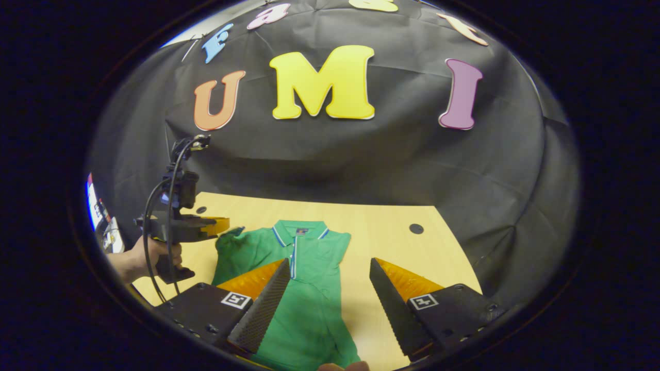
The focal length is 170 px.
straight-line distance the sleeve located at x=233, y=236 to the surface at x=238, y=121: 48.1 cm
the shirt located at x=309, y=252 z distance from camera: 40.1 cm
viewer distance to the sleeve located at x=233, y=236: 41.2 cm
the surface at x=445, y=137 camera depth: 42.4 cm
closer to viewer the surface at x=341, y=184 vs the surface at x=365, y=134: the surface at x=365, y=134
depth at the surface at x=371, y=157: 53.6 cm
